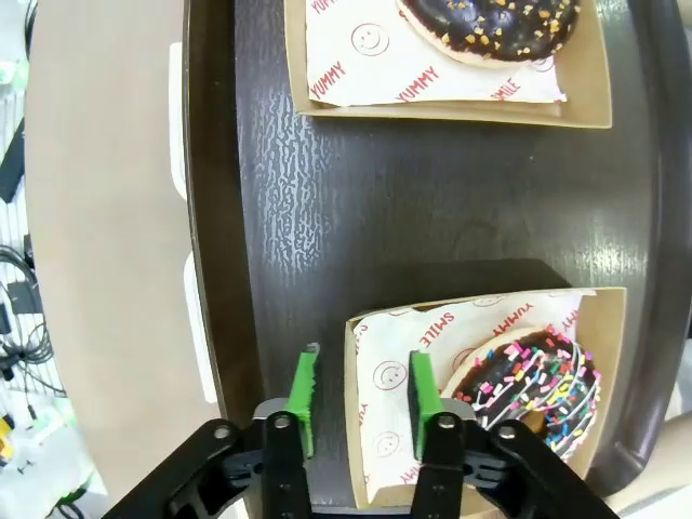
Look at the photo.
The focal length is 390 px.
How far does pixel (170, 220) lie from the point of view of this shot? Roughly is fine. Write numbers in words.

Three hundred eighty-nine millimetres

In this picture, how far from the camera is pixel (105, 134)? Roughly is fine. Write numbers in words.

Three hundred sixty-nine millimetres

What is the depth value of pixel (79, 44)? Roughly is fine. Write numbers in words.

Three hundred forty-four millimetres

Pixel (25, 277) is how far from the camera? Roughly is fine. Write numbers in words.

Five hundred forty millimetres

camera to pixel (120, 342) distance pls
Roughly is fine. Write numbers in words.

Four hundred eighteen millimetres

